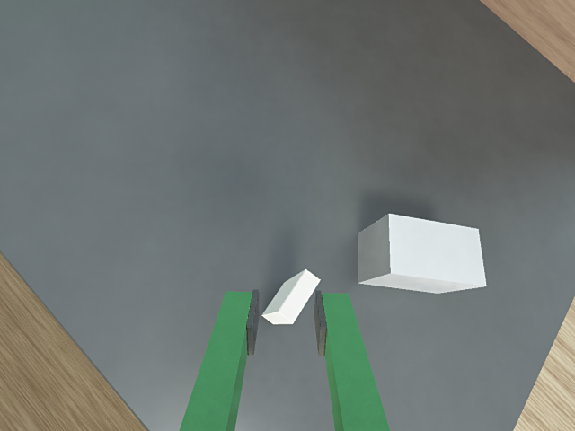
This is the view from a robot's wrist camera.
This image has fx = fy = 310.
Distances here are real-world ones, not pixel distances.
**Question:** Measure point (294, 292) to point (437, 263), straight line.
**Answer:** 5 inches

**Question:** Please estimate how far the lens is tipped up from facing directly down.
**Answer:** 23 degrees

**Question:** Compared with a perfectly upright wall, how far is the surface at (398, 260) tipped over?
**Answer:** 90 degrees

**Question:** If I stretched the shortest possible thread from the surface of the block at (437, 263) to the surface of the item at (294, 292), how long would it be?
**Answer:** 3 inches

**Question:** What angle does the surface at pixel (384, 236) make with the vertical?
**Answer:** 0 degrees

